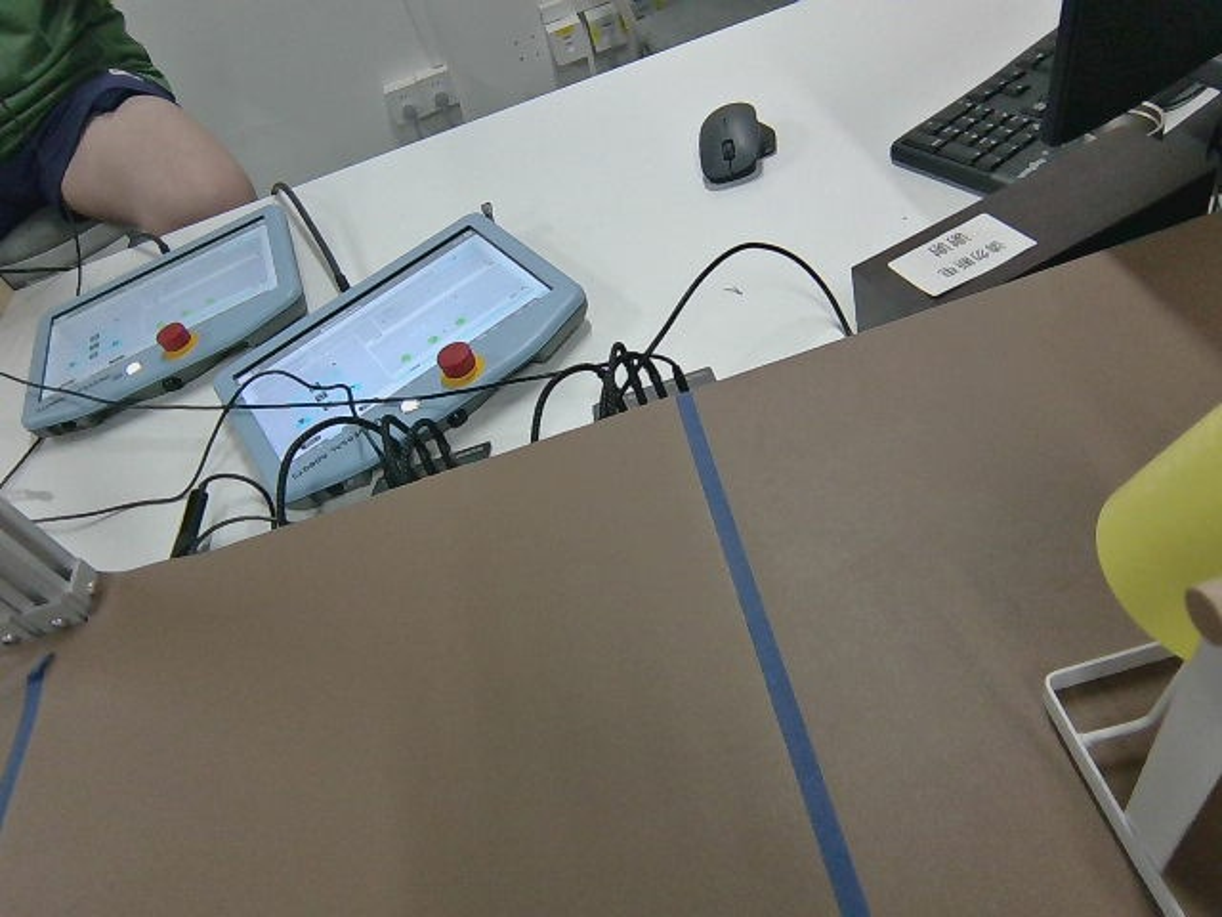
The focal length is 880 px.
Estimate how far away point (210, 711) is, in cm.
45.6
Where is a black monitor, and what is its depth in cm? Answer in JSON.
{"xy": [1121, 48], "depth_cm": 48.8}
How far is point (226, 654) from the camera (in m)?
0.479
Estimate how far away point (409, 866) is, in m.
0.372
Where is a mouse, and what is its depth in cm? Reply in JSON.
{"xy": [736, 142], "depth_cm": 82.8}
